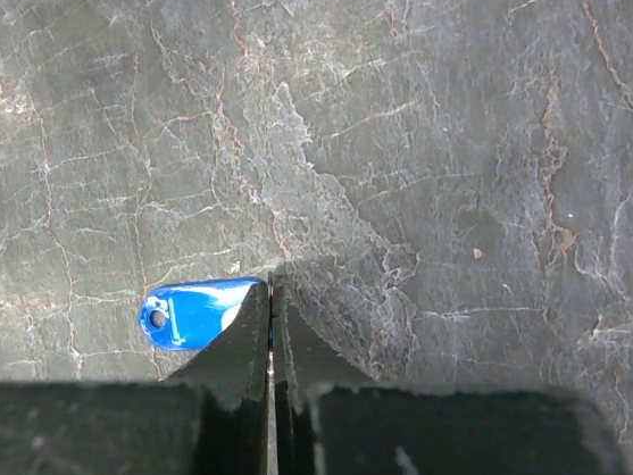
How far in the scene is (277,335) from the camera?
102 millimetres

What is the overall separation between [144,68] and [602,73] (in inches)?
5.30

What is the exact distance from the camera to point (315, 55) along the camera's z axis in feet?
0.486

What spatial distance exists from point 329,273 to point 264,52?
0.071 metres

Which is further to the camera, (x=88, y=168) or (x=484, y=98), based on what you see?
(x=88, y=168)

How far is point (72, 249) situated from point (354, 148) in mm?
104

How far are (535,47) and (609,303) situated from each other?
0.241 ft

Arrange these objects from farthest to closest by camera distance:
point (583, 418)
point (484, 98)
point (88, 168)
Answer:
point (88, 168), point (484, 98), point (583, 418)

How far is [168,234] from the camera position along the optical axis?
0.527 ft

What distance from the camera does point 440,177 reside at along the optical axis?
14.6 centimetres

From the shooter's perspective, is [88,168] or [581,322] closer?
[581,322]

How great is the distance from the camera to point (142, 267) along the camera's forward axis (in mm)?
163

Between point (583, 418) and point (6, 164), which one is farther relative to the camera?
point (6, 164)

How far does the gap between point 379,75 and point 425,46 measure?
0.015m

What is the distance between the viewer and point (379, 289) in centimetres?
15.1

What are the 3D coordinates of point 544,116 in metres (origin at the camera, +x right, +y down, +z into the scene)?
(0.062, -0.033, 0.140)

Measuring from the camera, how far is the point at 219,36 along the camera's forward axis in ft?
0.500

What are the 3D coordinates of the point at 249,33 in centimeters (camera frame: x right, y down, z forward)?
(-2.1, -6.3, 15.1)

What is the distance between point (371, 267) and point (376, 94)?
0.051 m

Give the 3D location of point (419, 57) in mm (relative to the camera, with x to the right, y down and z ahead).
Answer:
(29, -52, 144)

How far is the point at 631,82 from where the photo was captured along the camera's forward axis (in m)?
0.136

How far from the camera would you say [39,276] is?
170mm

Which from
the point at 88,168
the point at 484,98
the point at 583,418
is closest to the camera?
the point at 583,418
